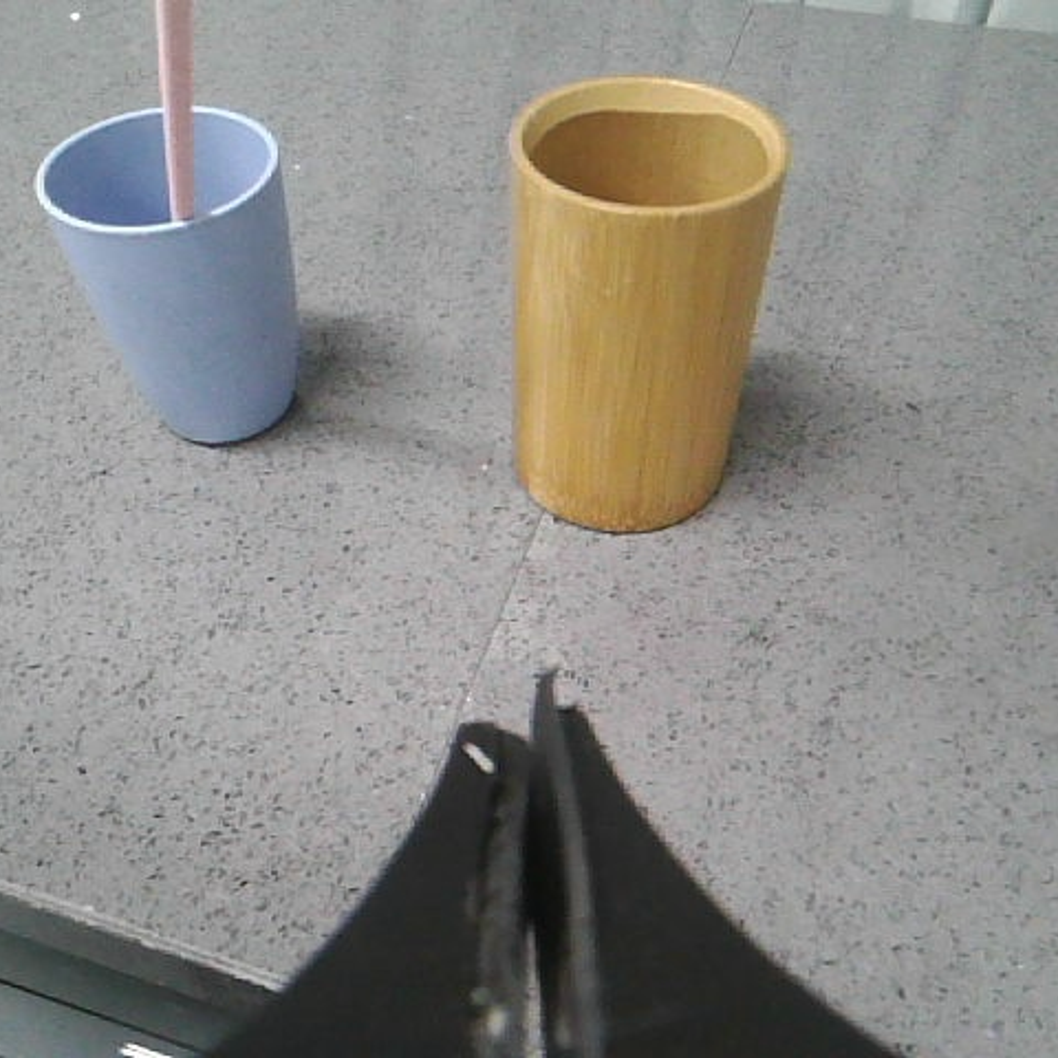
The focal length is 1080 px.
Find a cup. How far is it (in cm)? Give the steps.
Position in the image: (181, 276)
Endpoints: (130, 113), (275, 419)
Size in pixels = √((275 - 130)² + (419 - 113)²) = 339 px
True size ≈ 11.9 cm
Depth = focal length × true size / size in pixels = 1080 × 11.9 / 339 = 37.9 cm
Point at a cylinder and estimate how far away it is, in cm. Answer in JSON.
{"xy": [646, 300], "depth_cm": 31.5}
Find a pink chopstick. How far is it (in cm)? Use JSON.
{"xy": [175, 100], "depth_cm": 29.5}
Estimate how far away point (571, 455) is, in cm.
36.7
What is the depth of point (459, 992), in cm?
6.7
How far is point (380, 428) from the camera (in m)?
0.429
